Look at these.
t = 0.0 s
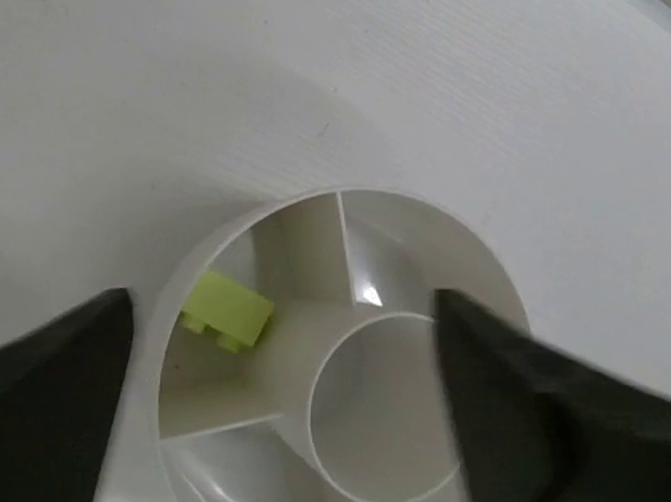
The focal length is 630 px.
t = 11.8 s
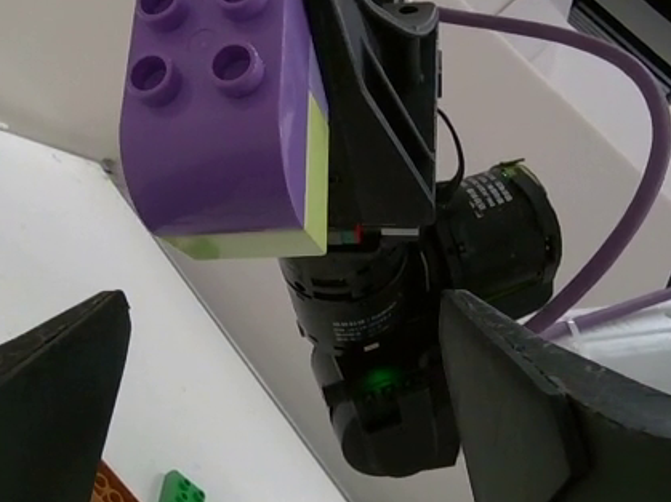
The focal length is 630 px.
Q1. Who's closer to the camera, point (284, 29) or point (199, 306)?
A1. point (284, 29)

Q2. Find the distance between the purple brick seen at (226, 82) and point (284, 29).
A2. 1.5 centimetres

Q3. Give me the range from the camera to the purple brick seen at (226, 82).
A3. 10.2 centimetres

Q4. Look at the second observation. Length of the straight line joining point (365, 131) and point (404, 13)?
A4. 9.4 centimetres

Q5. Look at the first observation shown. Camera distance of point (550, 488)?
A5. 8.1 centimetres

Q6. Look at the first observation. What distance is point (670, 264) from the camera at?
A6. 40.6 centimetres

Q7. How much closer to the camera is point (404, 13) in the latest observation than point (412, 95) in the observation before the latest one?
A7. 11.4 centimetres

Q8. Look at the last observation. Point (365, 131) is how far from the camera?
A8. 15.2 centimetres

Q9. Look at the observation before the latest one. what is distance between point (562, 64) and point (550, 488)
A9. 34.5 centimetres

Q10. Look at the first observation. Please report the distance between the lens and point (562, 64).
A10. 37.6 centimetres

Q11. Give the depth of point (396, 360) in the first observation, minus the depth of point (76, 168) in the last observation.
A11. -57.8 centimetres

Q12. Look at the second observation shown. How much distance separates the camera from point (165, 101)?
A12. 10.6 centimetres

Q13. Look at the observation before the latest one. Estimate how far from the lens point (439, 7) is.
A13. 34.5 centimetres

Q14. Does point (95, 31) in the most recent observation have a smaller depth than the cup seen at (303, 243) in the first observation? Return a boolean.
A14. false

